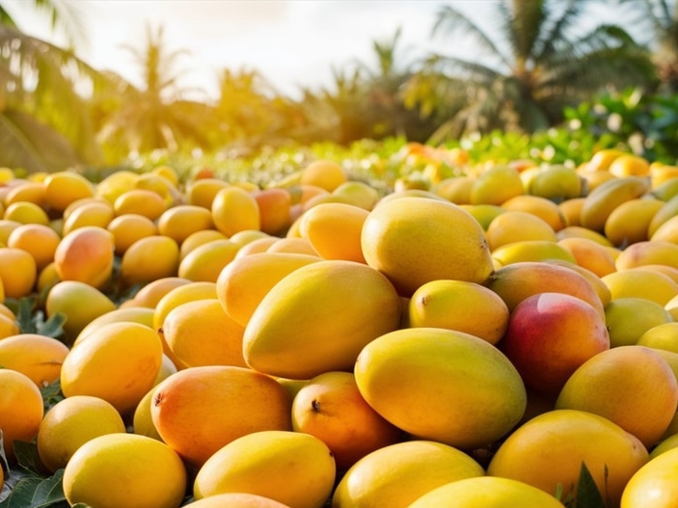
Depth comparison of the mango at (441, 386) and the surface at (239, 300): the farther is the surface at (239, 300).
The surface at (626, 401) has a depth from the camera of 23 inches.
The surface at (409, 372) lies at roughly 23 inches from the camera.
